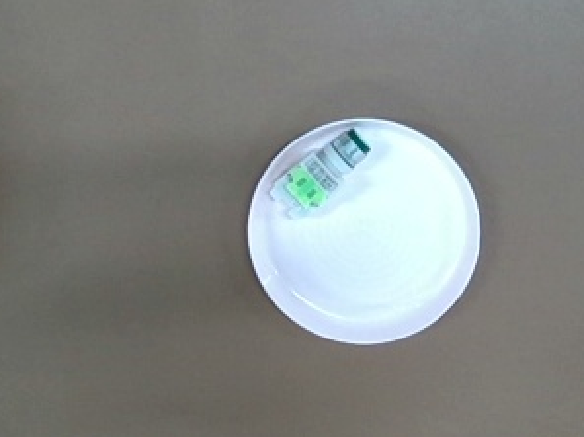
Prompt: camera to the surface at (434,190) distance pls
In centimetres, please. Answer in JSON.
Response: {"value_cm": 59.9}

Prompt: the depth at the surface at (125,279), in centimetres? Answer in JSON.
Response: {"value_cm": 65.0}

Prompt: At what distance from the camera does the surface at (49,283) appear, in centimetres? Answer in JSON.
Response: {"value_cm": 65.8}

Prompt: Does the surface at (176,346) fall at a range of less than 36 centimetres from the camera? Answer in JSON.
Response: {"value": false}

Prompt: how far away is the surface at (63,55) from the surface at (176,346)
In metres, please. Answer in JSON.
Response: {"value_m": 0.256}

